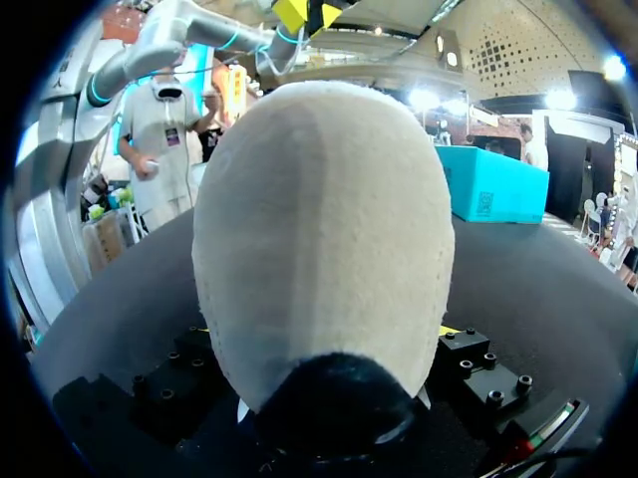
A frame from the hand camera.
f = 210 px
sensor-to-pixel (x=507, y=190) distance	12.0in
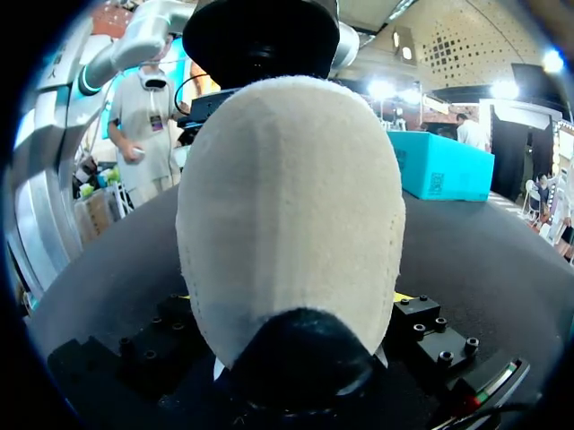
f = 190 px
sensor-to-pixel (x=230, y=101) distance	1.7in
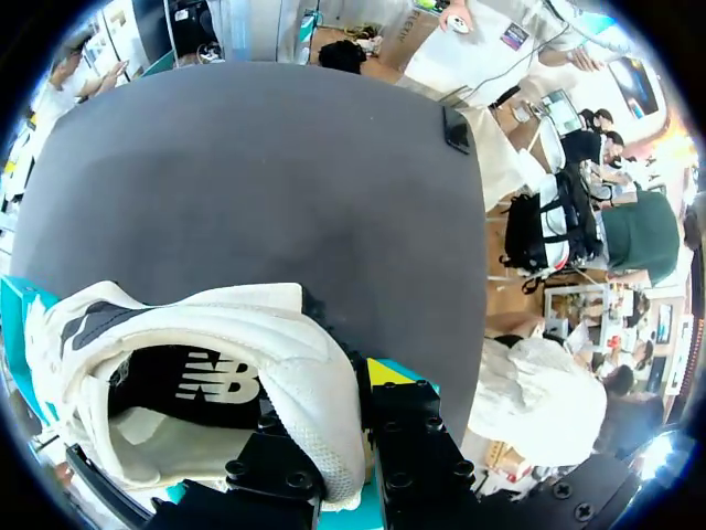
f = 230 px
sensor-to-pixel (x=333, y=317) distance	14.3in
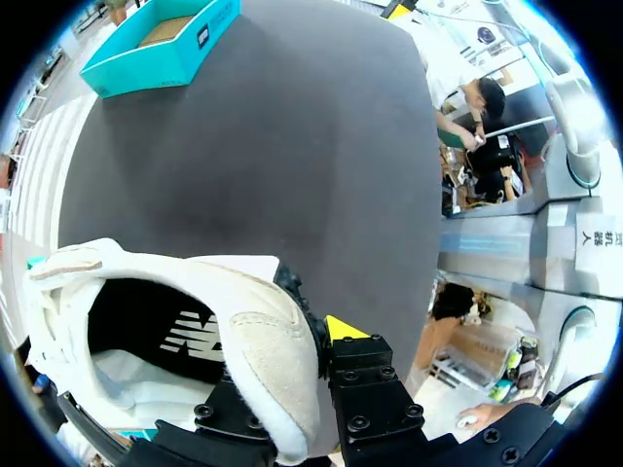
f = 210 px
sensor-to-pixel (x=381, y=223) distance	15.9in
